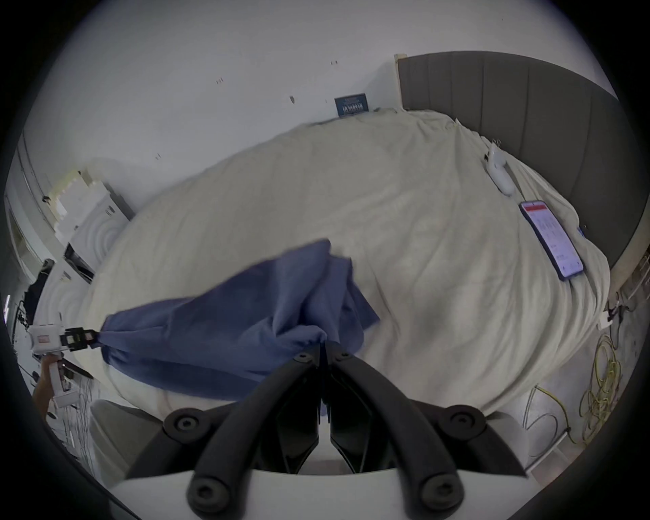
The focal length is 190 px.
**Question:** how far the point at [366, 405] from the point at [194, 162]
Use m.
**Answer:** Roughly 1.434 m.

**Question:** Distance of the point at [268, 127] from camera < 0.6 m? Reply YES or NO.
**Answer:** NO.

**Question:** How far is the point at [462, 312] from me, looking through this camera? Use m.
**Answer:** Roughly 0.172 m.

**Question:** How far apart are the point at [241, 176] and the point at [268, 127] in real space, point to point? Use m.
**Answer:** Roughly 0.593 m.

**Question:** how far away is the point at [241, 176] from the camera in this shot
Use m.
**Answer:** Roughly 0.560 m.

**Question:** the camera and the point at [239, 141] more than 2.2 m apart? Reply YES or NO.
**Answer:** NO.

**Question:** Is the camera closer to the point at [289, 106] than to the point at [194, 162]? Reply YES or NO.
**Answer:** YES.

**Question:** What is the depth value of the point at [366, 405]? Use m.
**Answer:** Roughly 0.056 m.

